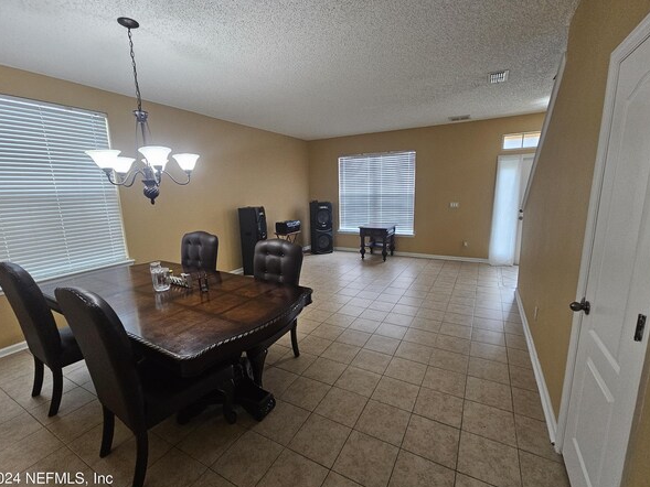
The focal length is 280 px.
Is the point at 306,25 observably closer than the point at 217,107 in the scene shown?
Yes

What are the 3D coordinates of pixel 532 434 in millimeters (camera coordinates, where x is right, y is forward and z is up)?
(1213, 1653, -1114)

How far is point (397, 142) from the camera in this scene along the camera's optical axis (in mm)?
5620

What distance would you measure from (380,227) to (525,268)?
2.90 m

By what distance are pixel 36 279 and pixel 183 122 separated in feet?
8.10

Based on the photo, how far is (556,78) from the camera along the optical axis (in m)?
2.10

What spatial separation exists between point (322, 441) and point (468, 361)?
1.40 m

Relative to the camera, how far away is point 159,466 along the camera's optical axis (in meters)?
1.54

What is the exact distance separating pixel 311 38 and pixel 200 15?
2.58 ft

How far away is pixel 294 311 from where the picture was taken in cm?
181

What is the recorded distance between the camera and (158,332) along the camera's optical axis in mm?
1474

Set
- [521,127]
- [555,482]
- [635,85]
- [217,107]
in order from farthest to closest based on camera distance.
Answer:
[521,127]
[217,107]
[555,482]
[635,85]

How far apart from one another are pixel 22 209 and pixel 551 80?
5563 mm

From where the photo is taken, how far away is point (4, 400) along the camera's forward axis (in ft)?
6.81

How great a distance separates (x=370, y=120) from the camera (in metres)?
4.75

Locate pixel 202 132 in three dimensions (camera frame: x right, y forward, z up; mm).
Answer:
(-1808, 4187, 1650)

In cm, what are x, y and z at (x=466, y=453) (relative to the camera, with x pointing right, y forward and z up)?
(78, 156, -115)

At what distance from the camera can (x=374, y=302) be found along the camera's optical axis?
11.9 ft

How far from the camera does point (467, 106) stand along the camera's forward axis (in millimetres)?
3979

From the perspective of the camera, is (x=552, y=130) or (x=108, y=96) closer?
(x=552, y=130)

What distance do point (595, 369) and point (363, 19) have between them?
7.77 ft

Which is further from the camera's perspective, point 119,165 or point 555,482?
point 119,165

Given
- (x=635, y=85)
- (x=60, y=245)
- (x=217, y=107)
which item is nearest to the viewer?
(x=635, y=85)
